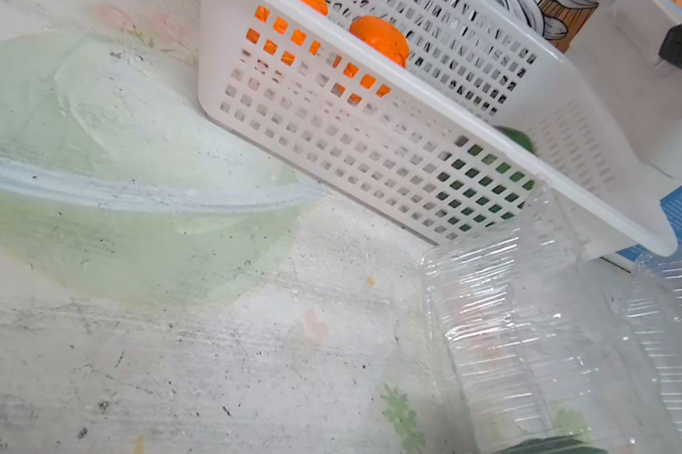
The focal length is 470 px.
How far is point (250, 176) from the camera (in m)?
0.299
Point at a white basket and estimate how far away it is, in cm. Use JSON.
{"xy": [411, 149], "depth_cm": 27.8}
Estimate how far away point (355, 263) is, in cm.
30.1
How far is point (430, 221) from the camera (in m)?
0.329
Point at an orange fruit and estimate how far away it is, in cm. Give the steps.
Location: (392, 38)
Edges: (356, 19), (409, 54)
Size in pixels = sqrt((409 - 356)^2 + (54 - 19)^2) = 64 px
Real size ≈ 5.0 cm
Depth = focal length * real size / size in pixels = 470 * 5.0 / 64 = 36.7 cm
